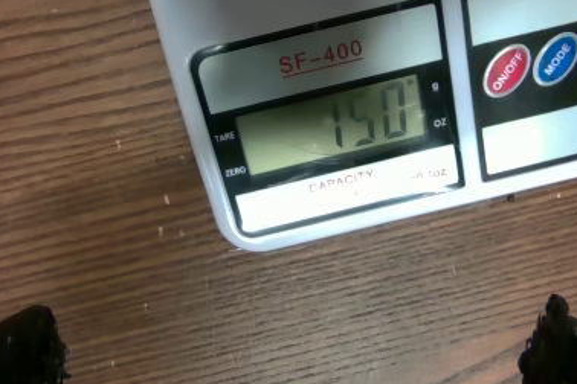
Where is the scale at (x=420, y=75) relative to my fingertips, in my own frame? I need it in mm. A rough figure will do.
Right by 32 mm, up by 34 mm, forward by 63 mm.
Sideways, where's the display at (x=362, y=119) compared to the fingertips? I need it in mm. A rough figure will do.
Right by 17 mm.
What is the distance between the camera and the display at (x=362, y=119)? I need it in mm. A rough figure will do.
139 mm.
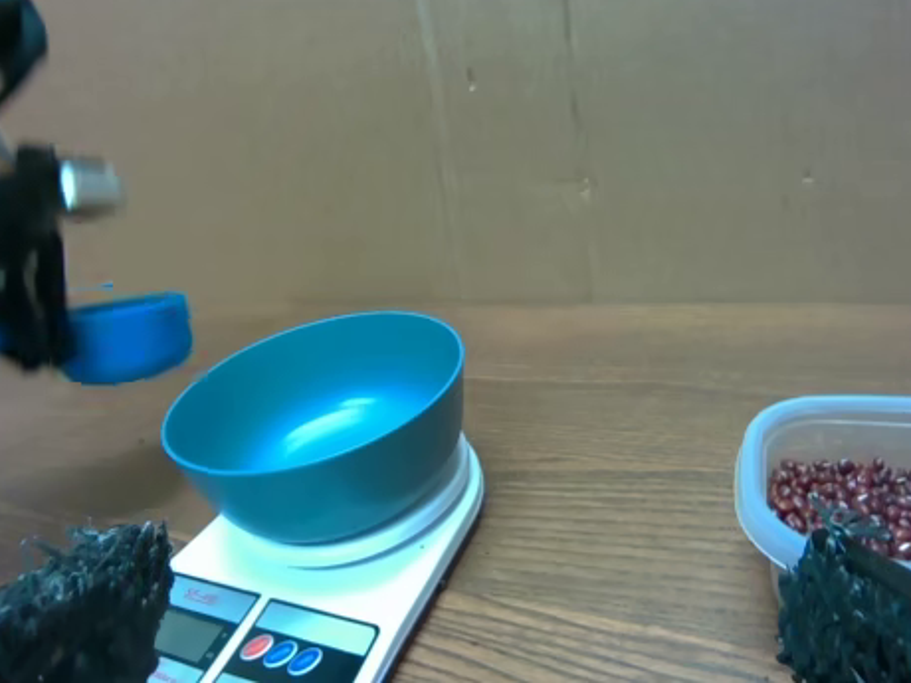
Where is the white scale at (x=288, y=612) relative to my fingertips, in my own frame? I need it in mm. A rough figure will do.
Left by 99 mm, down by 187 mm, forward by 153 mm.
Sideways, where's the bright blue bowl at (x=309, y=434) compared to the fingertips? I need it in mm. A rough figure will do.
Left by 118 mm.
What is the distance between the camera and the bright blue bowl at (x=309, y=434)? I need it in mm. A rough figure will do.
420 mm.
